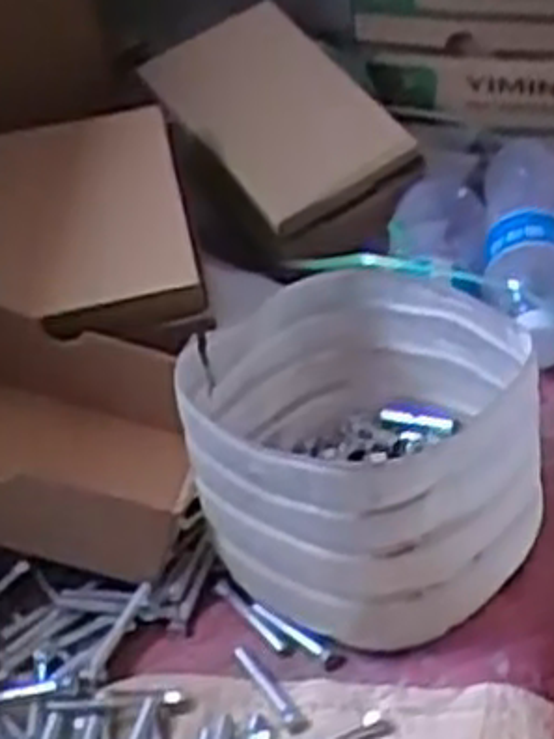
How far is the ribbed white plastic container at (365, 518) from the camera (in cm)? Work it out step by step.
Edges: (363, 269), (365, 651)
Real size: about 18.9 cm
Size in pixels = sqrt((365 - 363)^2 + (651 - 269)^2) = 382 px
Focal length: about 1260 px
Depth = focal length * real size / size in pixels = 1260 * 18.9 / 382 = 62.3 cm
